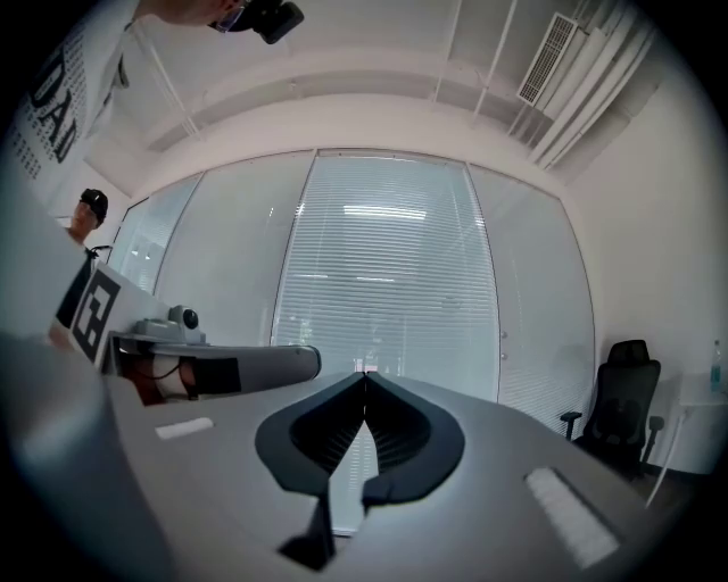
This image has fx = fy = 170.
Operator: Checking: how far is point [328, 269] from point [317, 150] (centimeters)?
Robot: About 93.5 centimeters
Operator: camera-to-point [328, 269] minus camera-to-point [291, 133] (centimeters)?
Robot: About -27.9 centimeters
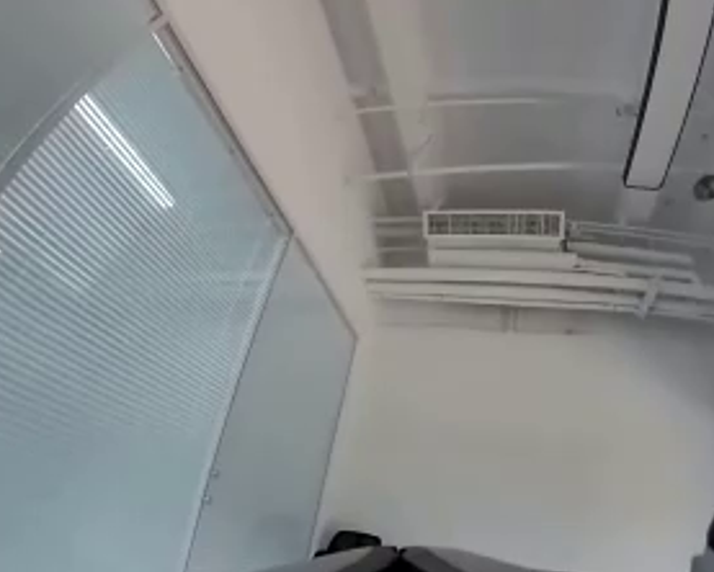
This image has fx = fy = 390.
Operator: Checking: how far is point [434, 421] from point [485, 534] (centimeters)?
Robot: About 84.2 centimeters
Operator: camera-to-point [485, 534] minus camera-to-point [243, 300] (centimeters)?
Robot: About 42.0 centimeters
